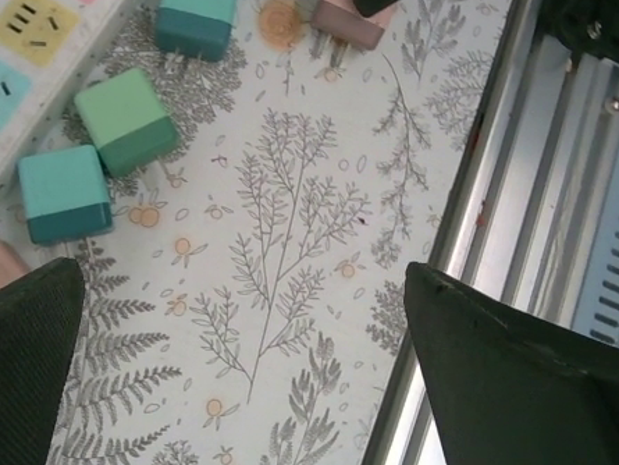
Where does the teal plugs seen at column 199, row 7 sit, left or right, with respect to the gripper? Left.
